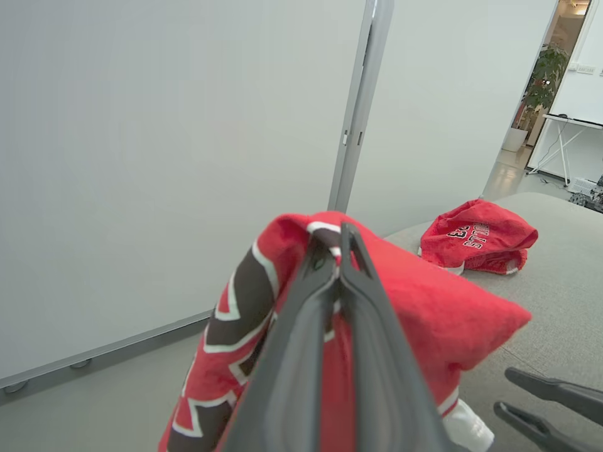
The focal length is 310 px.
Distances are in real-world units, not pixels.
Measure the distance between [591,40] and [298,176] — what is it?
427.6cm

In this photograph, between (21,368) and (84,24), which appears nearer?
(84,24)

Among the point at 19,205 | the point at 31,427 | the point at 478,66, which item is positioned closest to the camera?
the point at 19,205

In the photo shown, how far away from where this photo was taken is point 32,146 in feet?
1.343

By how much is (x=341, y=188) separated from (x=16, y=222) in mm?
637

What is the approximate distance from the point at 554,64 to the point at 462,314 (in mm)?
4730

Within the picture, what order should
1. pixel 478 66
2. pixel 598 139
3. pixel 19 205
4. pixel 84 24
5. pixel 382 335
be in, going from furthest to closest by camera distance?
pixel 598 139, pixel 478 66, pixel 19 205, pixel 84 24, pixel 382 335

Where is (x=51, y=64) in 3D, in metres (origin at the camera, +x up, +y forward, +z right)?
(0.198, 0.378, -0.305)

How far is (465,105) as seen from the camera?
980 millimetres

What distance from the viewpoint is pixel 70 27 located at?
371 mm

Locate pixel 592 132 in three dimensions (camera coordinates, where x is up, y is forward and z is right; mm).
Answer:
(1036, 3012, 3237)

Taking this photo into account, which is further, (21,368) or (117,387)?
(117,387)

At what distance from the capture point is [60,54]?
37.8 cm

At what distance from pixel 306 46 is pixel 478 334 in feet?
1.945

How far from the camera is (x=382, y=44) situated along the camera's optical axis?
66.9 centimetres

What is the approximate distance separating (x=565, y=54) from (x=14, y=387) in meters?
5.009

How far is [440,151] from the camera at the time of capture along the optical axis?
1.021 meters

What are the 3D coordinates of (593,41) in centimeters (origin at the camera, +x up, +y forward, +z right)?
(200.0, 284.8, 316.4)

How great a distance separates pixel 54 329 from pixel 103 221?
0.211 meters

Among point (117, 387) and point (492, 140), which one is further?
point (492, 140)

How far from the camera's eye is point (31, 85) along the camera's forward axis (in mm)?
377

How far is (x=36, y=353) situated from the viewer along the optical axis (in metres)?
0.539

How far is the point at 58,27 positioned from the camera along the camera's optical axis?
0.365 metres
